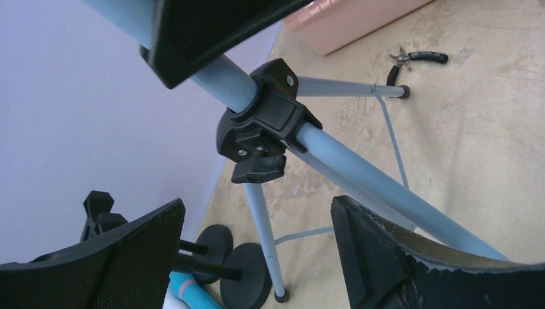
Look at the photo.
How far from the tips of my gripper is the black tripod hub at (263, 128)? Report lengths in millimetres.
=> About 42mm from the black tripod hub at (263, 128).
